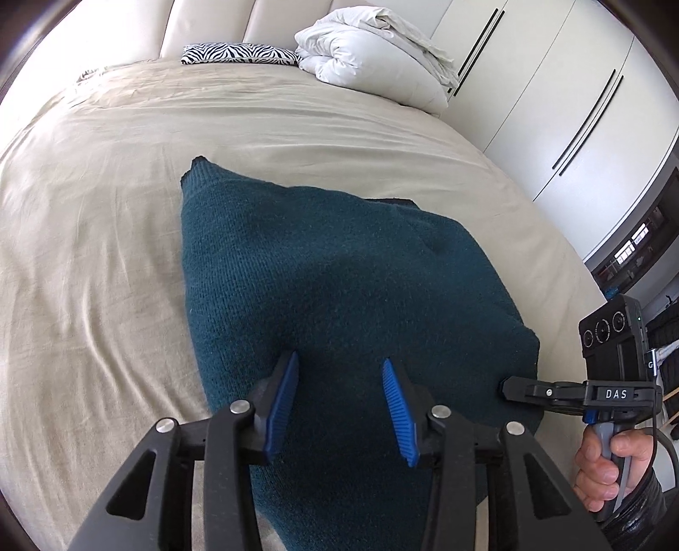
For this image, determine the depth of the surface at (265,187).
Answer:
6.3 in
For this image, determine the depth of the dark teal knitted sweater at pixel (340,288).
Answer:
5.1 in
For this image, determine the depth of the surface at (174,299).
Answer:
4.9 in
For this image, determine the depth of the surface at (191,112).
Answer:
11.0 in
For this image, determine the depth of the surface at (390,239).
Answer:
6.9 in
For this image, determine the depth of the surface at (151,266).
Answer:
5.1 in
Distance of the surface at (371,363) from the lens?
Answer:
4.8 in
